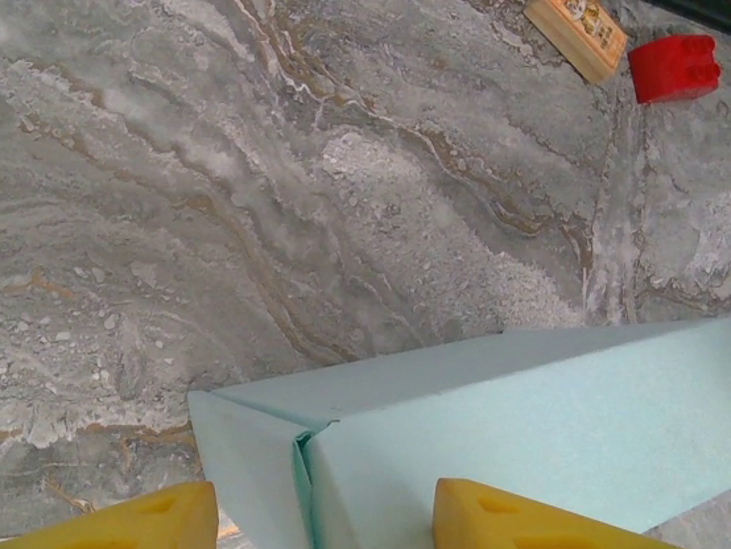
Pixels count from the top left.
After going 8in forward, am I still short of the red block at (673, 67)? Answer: Yes
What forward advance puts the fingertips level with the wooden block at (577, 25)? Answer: About 24.3cm
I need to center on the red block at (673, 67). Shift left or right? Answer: Right
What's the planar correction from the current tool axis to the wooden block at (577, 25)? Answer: 13.4cm to the right; 9.4cm up
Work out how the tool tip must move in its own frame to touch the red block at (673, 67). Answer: 20.5cm to the right; 7.4cm up; 26.6cm forward
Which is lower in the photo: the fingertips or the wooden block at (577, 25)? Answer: The fingertips
